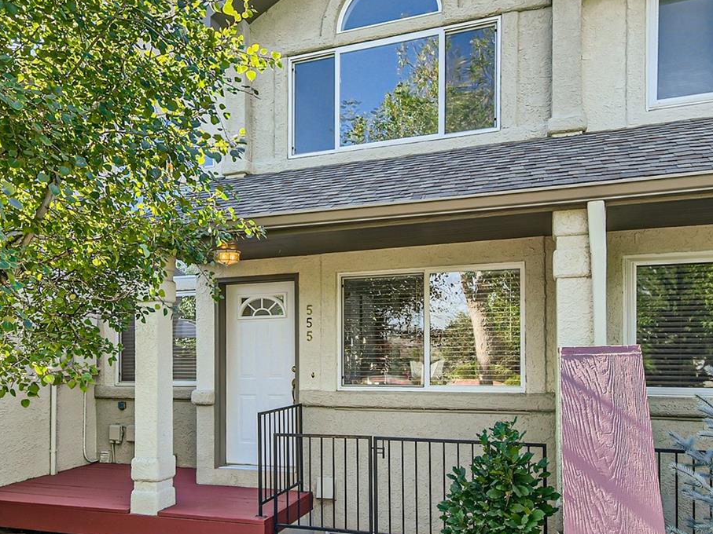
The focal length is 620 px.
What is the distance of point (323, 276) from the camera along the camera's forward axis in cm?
687

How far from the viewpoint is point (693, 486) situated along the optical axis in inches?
170

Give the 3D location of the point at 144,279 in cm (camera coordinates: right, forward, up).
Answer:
(-166, 472, -9)

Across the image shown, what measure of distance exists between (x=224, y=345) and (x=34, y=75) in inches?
172

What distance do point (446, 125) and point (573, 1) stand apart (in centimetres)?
171

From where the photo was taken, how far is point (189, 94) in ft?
13.2

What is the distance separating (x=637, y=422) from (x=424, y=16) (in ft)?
17.0

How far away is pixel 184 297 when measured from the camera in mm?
7736

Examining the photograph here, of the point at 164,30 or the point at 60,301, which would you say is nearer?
the point at 164,30

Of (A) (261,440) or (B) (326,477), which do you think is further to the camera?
(B) (326,477)

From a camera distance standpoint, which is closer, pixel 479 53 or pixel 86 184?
pixel 86 184

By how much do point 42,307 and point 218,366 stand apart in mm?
3047

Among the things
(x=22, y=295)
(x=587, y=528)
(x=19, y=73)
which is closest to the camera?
(x=587, y=528)

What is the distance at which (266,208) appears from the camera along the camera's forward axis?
589 cm

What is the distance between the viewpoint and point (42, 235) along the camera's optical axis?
407 centimetres

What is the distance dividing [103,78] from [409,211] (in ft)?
8.62

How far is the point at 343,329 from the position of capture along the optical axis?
685 centimetres

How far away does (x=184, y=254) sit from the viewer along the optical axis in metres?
4.67

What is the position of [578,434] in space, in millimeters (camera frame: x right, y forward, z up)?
(958, 2847, -718)

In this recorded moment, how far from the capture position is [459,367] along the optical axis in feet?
21.1

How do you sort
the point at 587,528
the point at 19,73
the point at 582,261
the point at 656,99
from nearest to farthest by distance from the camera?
the point at 587,528, the point at 19,73, the point at 582,261, the point at 656,99

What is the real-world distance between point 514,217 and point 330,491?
347 centimetres

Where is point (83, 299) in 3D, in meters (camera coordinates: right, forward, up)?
(-2.15, 4.75, -0.25)
